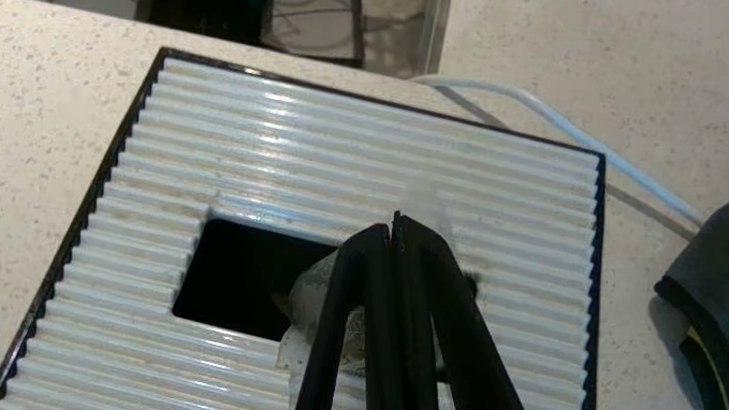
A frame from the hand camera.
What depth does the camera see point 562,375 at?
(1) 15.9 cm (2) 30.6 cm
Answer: 1
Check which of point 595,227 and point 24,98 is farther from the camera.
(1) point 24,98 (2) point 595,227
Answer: 1
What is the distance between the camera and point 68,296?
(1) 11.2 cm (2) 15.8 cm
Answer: 2
